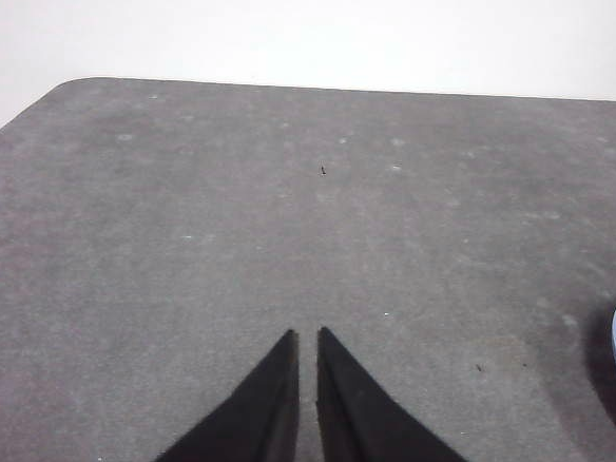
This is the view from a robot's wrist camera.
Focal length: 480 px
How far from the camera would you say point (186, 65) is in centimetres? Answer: The depth is 69.5 cm.
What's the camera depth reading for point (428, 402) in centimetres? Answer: It's roughly 25.4 cm from the lens.
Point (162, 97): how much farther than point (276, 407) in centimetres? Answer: Roughly 55.8 cm.
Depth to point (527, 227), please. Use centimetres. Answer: Around 41.2 cm.
